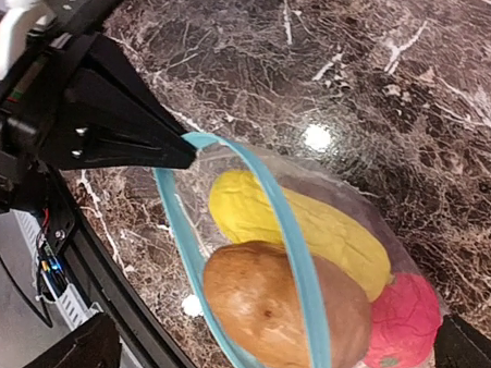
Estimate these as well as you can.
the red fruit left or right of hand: right
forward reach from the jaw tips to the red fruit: 7.2 centimetres
